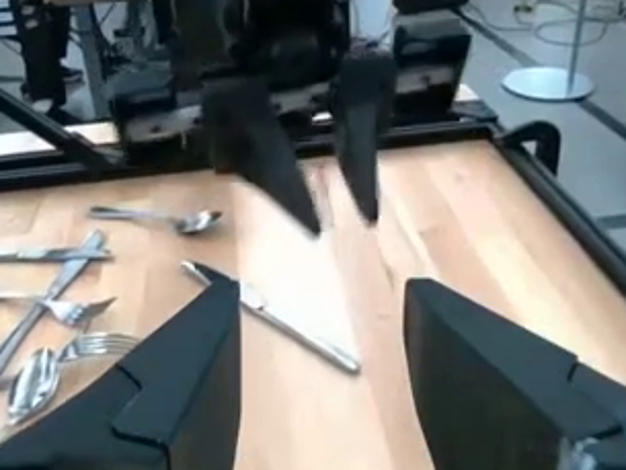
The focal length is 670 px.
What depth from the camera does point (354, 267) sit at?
66.1cm

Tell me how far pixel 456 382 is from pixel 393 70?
25.3cm

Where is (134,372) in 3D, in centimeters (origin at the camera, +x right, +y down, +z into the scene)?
(-2.0, 1.5, 7.2)

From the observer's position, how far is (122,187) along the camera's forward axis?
81.9 cm

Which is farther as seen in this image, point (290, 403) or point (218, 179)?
point (218, 179)

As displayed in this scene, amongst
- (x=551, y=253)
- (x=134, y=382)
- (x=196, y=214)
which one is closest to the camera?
(x=134, y=382)

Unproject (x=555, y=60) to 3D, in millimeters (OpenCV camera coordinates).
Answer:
(1197, -874, 3382)

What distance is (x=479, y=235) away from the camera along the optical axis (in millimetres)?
700

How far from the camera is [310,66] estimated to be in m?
0.32

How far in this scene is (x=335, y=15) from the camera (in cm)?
32.6

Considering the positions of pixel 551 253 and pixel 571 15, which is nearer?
pixel 551 253

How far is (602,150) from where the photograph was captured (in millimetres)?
2595

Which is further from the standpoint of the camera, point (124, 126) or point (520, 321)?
point (520, 321)

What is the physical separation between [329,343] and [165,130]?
0.29 metres

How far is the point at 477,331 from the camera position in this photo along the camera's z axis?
0.285 ft

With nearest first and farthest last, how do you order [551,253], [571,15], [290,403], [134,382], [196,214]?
[134,382], [290,403], [551,253], [196,214], [571,15]

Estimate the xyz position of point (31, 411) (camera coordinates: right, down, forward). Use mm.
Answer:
(-222, 138, 513)

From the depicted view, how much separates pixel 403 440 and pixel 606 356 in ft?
0.61

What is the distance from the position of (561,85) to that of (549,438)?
3293 mm

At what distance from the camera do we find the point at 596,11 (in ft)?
12.54

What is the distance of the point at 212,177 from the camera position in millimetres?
831

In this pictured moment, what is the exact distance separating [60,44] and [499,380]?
7.500 feet

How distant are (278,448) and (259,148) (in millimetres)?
265
